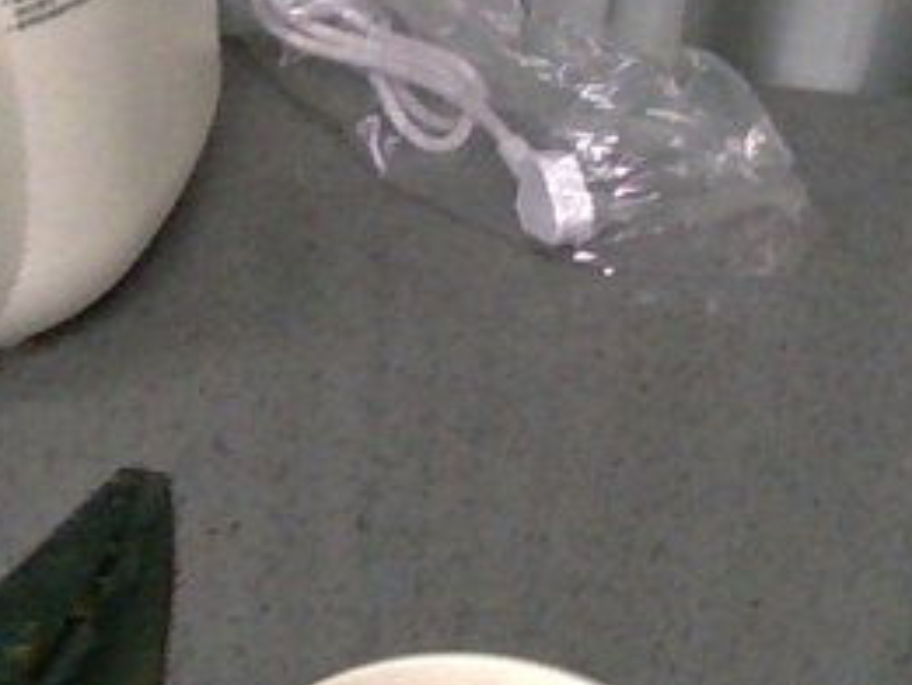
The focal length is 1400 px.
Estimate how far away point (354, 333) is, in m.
0.468
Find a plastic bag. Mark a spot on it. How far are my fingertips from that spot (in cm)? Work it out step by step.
Where the fingertips would meet: at (536, 508), depth: about 10.0 cm
Plastic bag: at (683, 159), depth: about 50.4 cm
Ahead = object depth - fingertip depth = 50.4 - 10.0 = 40.4 cm
Right of the fingertips: about 8.5 cm
Down from the fingertips: about -3.6 cm
Total distance = sqrt(ahead^2 + right^2 + down^2) = sqrt(40.4^2 + 8.5^2 + (-3.6)^2) = 41.4 cm
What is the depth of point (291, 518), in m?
0.393
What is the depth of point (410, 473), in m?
0.413
